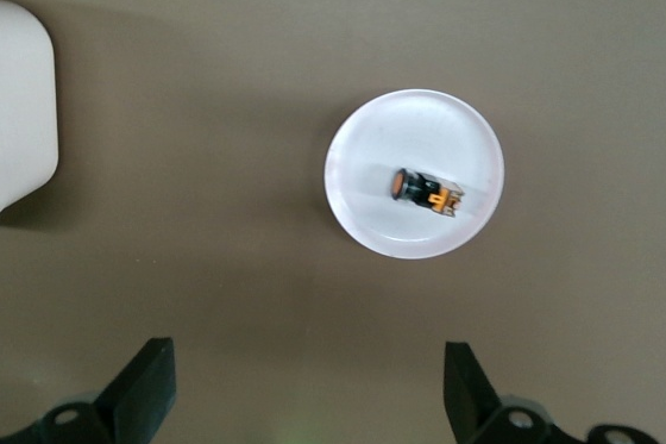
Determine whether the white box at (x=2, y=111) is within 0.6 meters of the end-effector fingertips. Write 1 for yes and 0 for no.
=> 1
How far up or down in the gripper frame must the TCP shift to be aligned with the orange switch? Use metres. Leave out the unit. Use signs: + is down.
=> -0.019
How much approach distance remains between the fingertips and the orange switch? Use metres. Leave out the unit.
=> 0.304
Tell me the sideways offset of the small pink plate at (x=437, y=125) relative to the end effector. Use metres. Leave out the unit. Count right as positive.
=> 0.110
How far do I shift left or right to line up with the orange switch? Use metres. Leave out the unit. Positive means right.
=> 0.096
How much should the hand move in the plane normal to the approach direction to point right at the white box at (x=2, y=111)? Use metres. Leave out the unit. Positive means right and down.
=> -0.274, -0.096
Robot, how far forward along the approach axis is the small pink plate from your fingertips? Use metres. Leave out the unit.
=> 0.325
